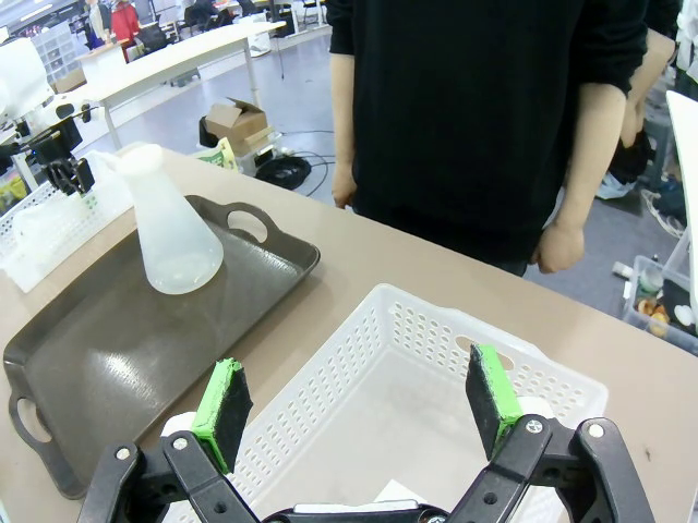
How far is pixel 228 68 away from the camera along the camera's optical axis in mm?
4307

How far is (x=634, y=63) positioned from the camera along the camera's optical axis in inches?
13.65

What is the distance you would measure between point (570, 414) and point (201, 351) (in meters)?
0.361

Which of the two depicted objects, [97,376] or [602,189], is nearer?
[97,376]

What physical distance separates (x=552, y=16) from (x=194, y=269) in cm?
49.9

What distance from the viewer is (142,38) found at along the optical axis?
4077 mm

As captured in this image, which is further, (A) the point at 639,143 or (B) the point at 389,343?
(A) the point at 639,143

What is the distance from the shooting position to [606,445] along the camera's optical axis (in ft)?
0.237

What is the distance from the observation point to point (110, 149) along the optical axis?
10.053 feet

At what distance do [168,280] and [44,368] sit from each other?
217mm

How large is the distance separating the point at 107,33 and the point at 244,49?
13.668 ft

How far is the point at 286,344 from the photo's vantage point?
1.303 feet

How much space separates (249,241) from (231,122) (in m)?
1.791

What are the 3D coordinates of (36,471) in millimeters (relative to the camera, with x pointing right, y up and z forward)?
(-345, -221, 293)

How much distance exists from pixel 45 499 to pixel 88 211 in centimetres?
45.3

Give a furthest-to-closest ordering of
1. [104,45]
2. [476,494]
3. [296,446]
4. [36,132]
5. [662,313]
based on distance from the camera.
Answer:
[104,45] → [662,313] → [36,132] → [296,446] → [476,494]

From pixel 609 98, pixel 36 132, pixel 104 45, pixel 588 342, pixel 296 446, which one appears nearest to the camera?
pixel 296 446

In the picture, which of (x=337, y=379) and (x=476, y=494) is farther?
(x=337, y=379)

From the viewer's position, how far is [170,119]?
3326mm

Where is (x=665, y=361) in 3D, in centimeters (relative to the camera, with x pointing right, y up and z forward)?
(33.9, -9.8, 32.1)

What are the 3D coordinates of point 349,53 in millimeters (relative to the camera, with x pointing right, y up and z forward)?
(-1, 330, 543)

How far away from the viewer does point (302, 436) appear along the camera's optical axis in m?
0.311

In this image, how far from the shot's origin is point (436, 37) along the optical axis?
0.393m
